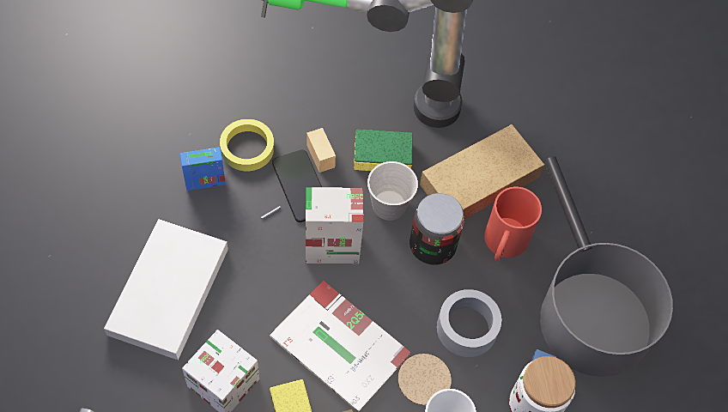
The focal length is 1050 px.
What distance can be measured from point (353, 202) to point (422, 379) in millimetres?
319

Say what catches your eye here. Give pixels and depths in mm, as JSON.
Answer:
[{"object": "coaster", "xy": [423, 378], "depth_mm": 1757}]

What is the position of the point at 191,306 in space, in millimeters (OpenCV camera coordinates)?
(-292, 170, 1767)

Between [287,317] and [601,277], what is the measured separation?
22.11 inches

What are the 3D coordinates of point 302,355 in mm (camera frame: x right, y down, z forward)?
(-103, 251, 1758)

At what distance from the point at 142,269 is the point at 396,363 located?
46.3 centimetres

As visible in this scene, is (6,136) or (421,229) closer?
(421,229)

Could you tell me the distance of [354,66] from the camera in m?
2.062

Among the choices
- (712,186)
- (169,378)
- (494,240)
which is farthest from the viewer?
(712,186)

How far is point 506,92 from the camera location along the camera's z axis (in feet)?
6.727

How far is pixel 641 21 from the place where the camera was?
215.2 centimetres

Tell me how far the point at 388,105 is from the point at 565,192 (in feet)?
1.353

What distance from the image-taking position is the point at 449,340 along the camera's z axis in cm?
175.5

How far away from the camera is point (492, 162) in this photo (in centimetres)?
191.4

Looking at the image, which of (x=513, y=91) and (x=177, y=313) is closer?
(x=177, y=313)

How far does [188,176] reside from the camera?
186.6cm

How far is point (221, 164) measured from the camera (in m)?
1.854

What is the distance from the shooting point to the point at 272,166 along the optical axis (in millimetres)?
1944
